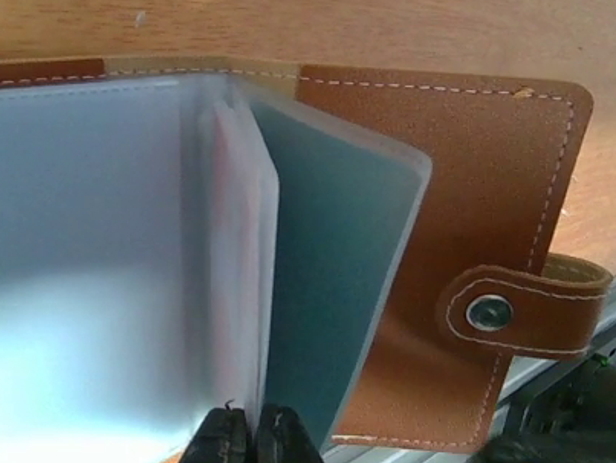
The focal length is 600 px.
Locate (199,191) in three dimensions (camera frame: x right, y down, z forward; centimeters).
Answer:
(-2.4, -0.9, 12.9)

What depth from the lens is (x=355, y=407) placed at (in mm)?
153

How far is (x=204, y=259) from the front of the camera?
136mm

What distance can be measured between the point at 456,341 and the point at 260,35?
0.09 m

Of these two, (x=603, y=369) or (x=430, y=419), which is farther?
(x=603, y=369)

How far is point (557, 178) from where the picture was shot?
12.9 centimetres

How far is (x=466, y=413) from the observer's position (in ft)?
0.50

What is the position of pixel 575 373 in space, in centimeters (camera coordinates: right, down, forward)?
(17.9, 9.6, 42.2)

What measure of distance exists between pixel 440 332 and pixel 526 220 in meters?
0.03

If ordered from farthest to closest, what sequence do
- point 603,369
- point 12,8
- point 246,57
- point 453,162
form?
point 603,369
point 246,57
point 453,162
point 12,8

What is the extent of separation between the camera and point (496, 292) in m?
0.13

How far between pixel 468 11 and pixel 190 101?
0.432ft

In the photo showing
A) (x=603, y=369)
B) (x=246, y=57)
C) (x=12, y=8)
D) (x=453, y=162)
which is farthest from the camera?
(x=603, y=369)

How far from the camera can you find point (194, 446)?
7.7 cm

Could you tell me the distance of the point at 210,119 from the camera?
0.405ft

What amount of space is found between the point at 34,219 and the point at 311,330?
5.7 cm

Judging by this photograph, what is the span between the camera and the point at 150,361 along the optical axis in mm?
138

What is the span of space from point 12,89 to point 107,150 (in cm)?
2.1

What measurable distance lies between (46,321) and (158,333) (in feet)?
0.09

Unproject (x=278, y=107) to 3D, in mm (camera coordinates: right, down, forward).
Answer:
(-6, -23, 112)

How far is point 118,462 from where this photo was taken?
144 mm
